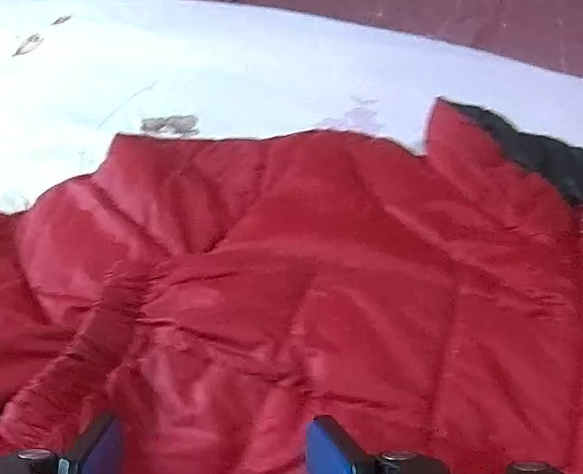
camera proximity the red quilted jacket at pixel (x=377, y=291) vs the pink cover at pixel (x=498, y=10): The red quilted jacket.
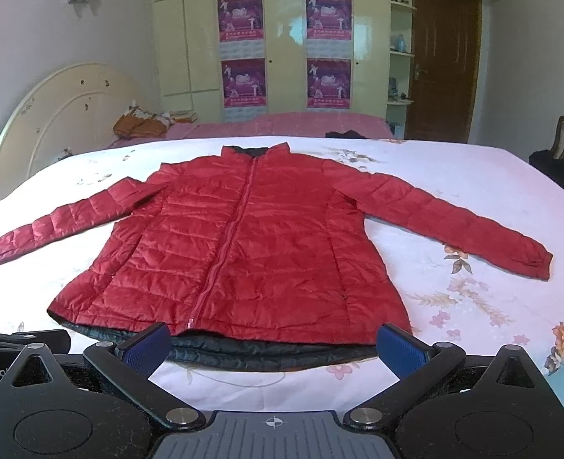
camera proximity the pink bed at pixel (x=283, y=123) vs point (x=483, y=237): Point (x=483, y=237).
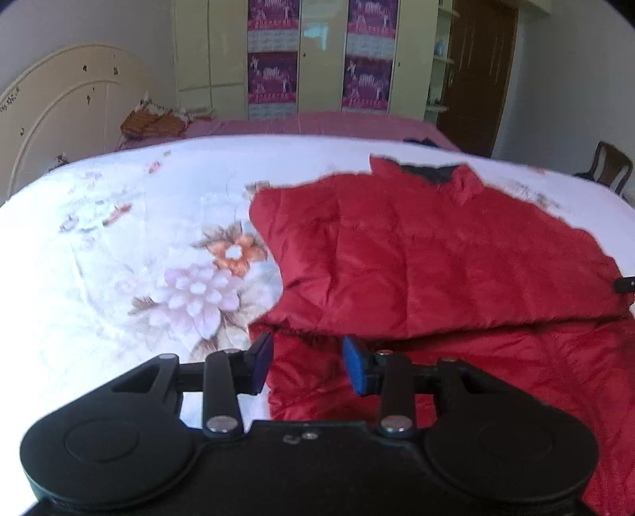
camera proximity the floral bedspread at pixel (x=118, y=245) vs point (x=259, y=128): The floral bedspread at pixel (x=118, y=245).
